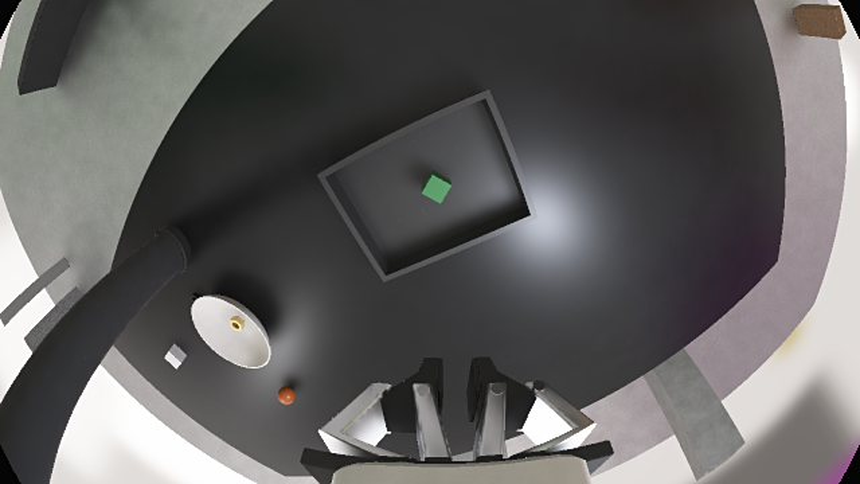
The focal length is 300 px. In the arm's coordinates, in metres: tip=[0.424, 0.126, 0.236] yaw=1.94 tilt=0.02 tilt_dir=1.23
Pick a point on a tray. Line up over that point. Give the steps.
Tray: pixel (402, 172)
Where the gripper would land: (439, 194)
Gap right in the image ≈ -0.043 m
Gap up in the image ≈ 0.020 m
Image right, in the arm's axes = (cos(yaw), sin(yaw)) = (cos(1.94), sin(1.94)) = (-0.361, 0.933)
Image up, in the arm's axes = (-sin(yaw), cos(yaw)) = (-0.933, -0.361)
Move = gap right × image right + gap up × image up = -0.043 × (-0.361, 0.933) + 0.020 × (-0.933, -0.361) = (-0.003, -0.047) m
Target = tip + move = (0.424, 0.126) + (-0.003, -0.047) = (0.421, 0.079) m
Length of the move = √((-0.003)² + (-0.047)²) = 0.047 m
Lined up before moving (within 0.02 m)? 0.047 ≥ 0.02, so no
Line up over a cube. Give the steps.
Cube: pixel (436, 186)
Where the gripper would land: (439, 194)
Gap right in the image ≈ -0.004 m
Gap up in the image ≈ 0.010 m
Image right, in the arm's axes = (cos(yaw), sin(yaw)) = (cos(1.94), sin(1.94)) = (-0.361, 0.933)
Image up, in the arm's axes = (-sin(yaw), cos(yaw)) = (-0.933, -0.361)
Move = gap right × image right + gap up × image up = -0.004 × (-0.361, 0.933) + 0.010 × (-0.933, -0.361) = (-0.008, -0.007) m
Target = tip + move = (0.424, 0.126) + (-0.008, -0.007) = (0.416, 0.119) m
Length of the move = √((-0.008)² + (-0.007)²) = 0.011 m
Lined up before moving (within 0.02 m)? 0.011 < 0.02, so yes
